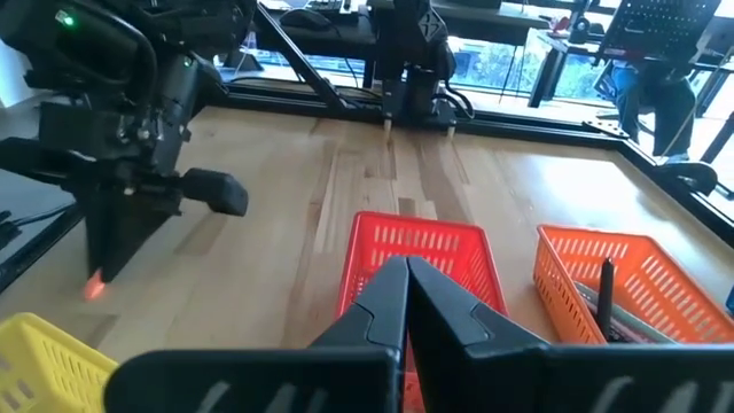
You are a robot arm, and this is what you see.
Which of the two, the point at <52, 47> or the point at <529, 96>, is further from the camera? My answer is the point at <529, 96>.
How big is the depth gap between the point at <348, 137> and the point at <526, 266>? By about 201 millimeters.
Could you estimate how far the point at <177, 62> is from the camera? About 286 millimeters from the camera.
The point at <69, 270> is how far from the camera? Looks like 303 millimeters.
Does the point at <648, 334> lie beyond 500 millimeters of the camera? No.
